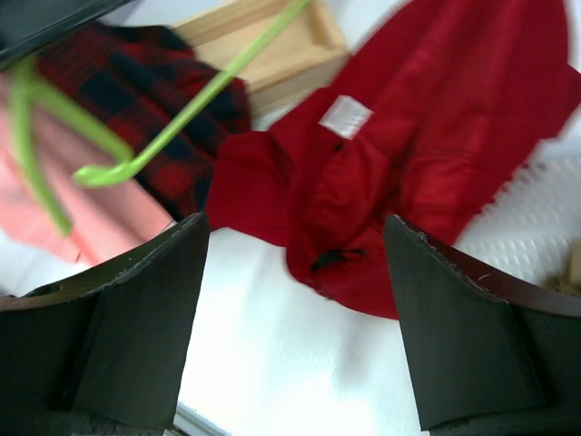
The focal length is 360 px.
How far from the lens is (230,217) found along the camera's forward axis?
1.314ft

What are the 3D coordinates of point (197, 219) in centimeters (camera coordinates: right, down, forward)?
(-3.4, 0.0, 12.6)

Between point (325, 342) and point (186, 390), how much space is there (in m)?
0.157

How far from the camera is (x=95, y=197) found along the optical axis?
1.341 ft

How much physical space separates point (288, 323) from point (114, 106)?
0.296 metres

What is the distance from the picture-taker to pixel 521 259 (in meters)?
0.349

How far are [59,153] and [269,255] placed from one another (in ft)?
0.844

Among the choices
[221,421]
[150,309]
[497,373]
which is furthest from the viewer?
[221,421]

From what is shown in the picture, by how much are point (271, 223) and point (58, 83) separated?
25.3cm

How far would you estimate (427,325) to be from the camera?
0.097 metres

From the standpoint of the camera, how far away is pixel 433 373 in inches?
3.70

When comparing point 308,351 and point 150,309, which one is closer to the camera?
point 150,309

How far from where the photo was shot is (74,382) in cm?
6.2

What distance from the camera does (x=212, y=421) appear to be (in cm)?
35.4

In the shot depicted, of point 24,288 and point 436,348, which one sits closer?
point 436,348

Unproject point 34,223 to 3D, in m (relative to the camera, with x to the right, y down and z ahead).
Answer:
(-0.297, 0.004, 0.401)

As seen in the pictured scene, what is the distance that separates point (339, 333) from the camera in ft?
1.229

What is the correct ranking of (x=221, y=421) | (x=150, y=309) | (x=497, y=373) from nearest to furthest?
1. (x=497, y=373)
2. (x=150, y=309)
3. (x=221, y=421)

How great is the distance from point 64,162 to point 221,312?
240 mm

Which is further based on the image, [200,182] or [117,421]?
[200,182]

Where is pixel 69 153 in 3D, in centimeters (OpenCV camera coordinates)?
(-24.4, -7.2, 38.0)

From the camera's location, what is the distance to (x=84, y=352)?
0.210 feet

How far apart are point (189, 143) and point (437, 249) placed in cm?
36.3
